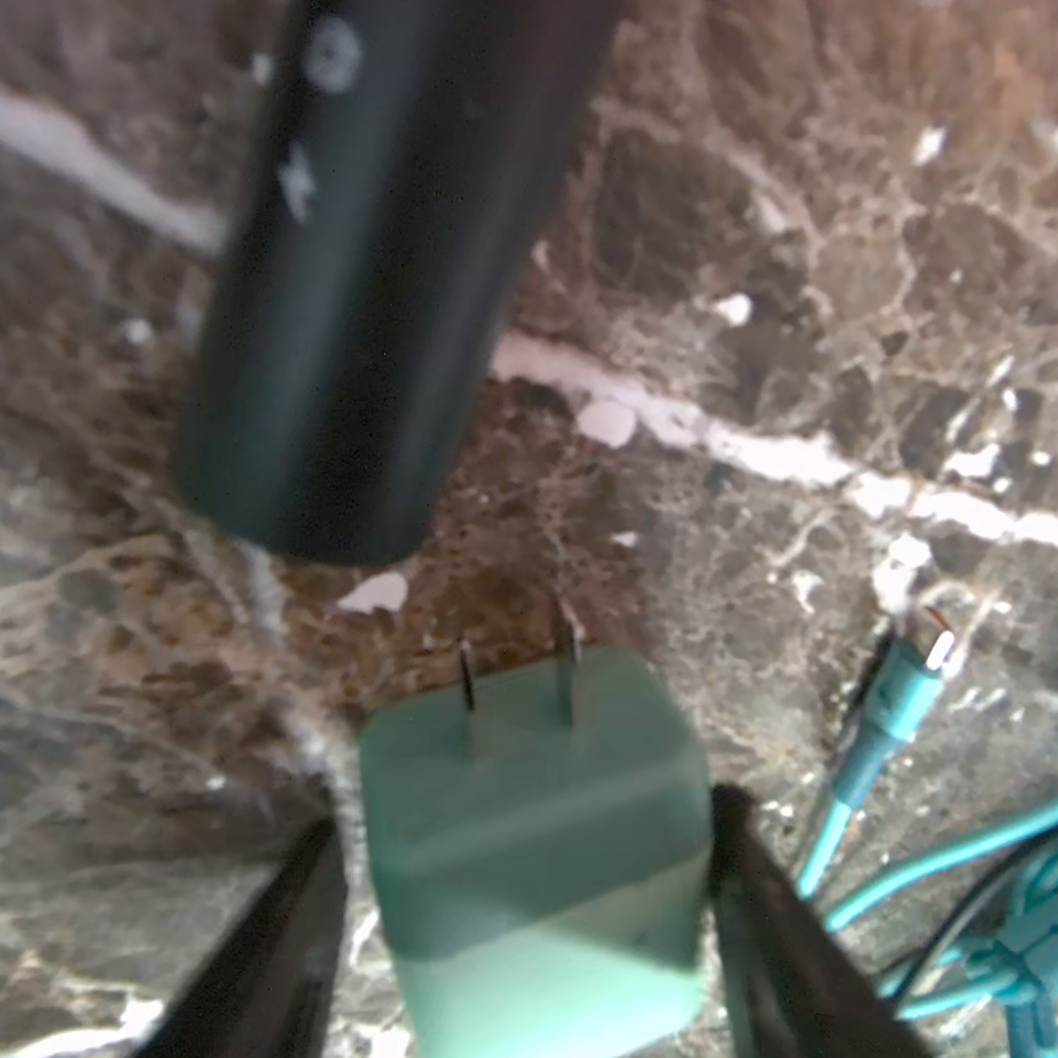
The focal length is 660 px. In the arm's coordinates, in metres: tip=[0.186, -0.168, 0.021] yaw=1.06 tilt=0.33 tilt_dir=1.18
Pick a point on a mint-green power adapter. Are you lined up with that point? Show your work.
Mint-green power adapter: at (581, 968)
Spot straight below the gripper: (523, 852)
Offset right in the image ≈ 0.001 m
Offset up in the image ≈ 0.002 m
Image right, in the arm's axes = (cos(yaw), sin(yaw)) = (cos(1.06), sin(1.06)) = (0.489, 0.872)
Image up, in the arm's axes = (-sin(yaw), cos(yaw)) = (-0.872, 0.489)
Move = offset right · image right + offset up · image up = 0.001 · (0.489, 0.872) + 0.002 · (-0.872, 0.489) = (-0.001, 0.002) m
Goal = tip + move = (0.186, -0.168) + (-0.001, 0.002) = (0.185, -0.166) m
Length of the move = √((-0.001)² + 0.002²) = 0.002 m
Lined up (within 0.02 m)? 0.002 < 0.02, so yes
